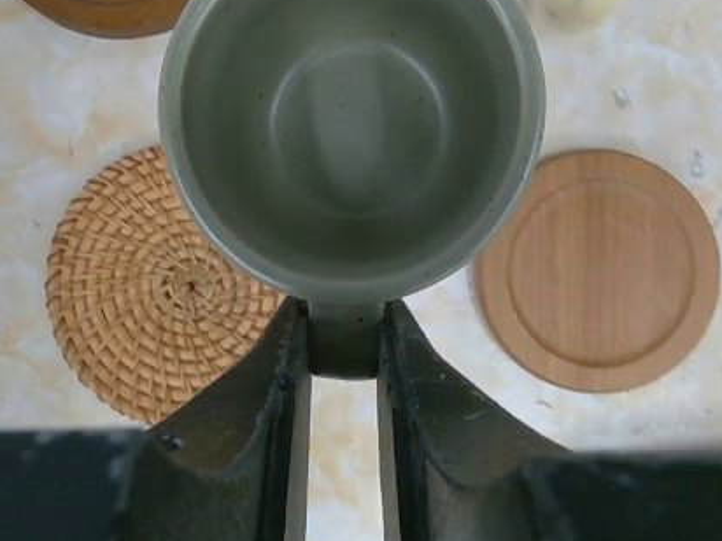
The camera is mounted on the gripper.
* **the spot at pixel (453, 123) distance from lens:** 5.1 in.
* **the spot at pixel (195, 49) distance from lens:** 4.4 in.
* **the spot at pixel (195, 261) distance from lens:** 10.0 in.
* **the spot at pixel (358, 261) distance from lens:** 4.9 in.
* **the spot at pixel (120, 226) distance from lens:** 9.9 in.
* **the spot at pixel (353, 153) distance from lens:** 5.3 in.
